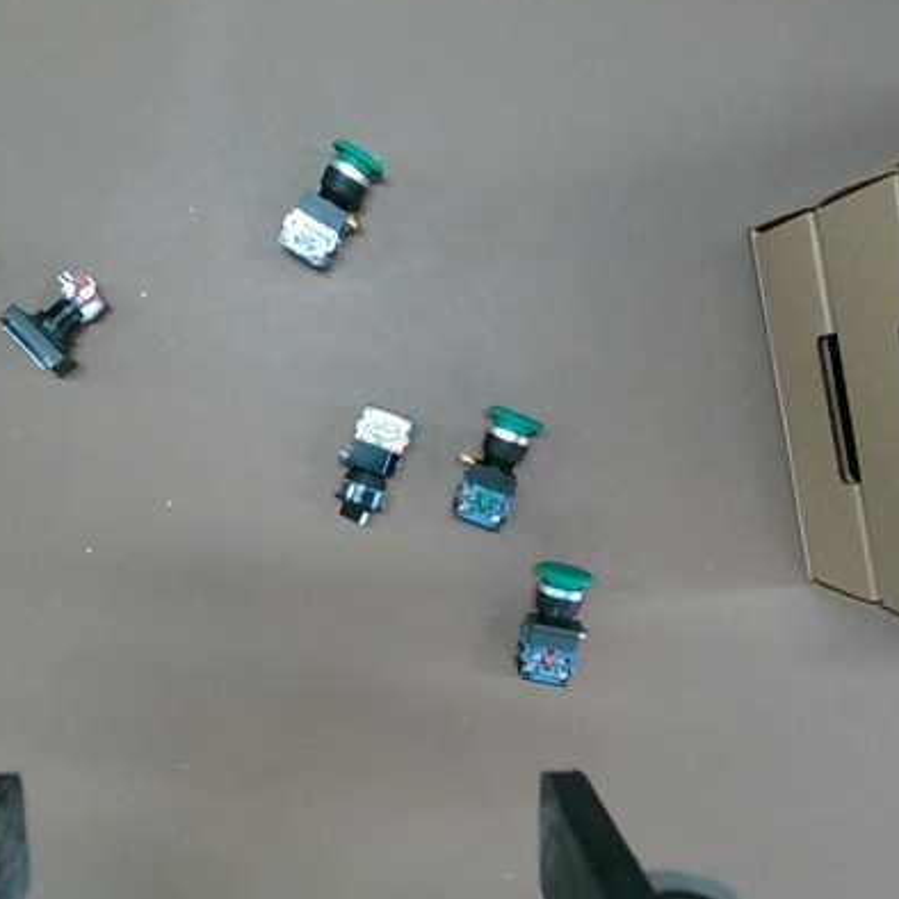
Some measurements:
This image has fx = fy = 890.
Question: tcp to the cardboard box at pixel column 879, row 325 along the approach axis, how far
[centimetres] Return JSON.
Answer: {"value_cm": 30}

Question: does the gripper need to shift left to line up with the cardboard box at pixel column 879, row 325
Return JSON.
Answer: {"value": false}

